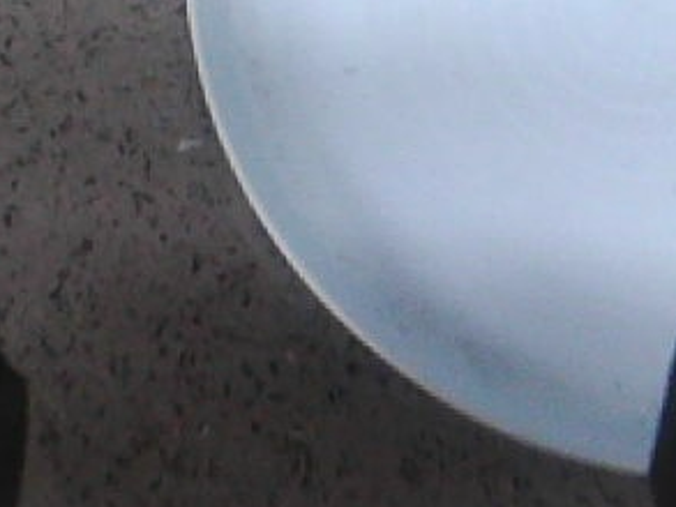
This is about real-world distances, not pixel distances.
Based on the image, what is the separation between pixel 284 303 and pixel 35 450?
0.052 meters

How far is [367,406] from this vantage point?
216 millimetres

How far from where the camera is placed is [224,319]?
21.6 cm

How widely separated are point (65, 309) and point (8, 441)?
10.9cm

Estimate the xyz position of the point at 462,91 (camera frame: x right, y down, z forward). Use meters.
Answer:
(0.025, -0.033, 0.226)

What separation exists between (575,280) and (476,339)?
0.023 metres

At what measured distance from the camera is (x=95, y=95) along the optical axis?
0.723ft

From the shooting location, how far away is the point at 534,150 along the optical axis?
22.6cm

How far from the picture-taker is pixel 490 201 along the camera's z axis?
22.3 centimetres

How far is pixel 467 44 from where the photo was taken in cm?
22.8

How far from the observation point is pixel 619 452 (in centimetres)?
20.3

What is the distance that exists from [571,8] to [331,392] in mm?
93

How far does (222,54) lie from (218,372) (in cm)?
5.9

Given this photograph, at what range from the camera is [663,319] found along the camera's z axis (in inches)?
8.75

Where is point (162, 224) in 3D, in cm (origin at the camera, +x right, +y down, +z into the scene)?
(-3.4, -0.6, 21.8)

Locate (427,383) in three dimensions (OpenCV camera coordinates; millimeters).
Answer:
(16, 22, 198)

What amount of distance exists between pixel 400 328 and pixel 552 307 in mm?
32

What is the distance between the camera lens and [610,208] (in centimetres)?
22.5
